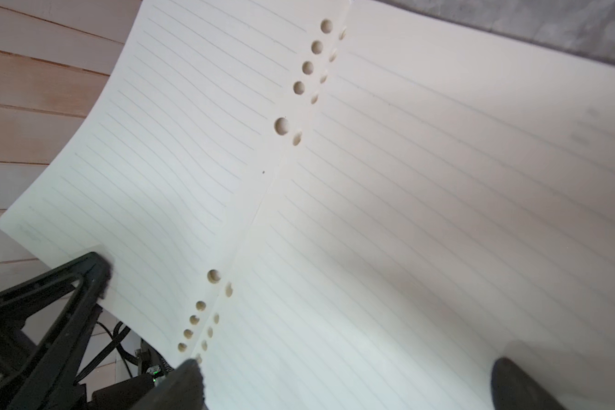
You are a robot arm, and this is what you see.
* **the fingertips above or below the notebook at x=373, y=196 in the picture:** below
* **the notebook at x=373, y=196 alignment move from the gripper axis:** right by 1 centimetre, up by 3 centimetres
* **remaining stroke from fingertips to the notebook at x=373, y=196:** 5 centimetres
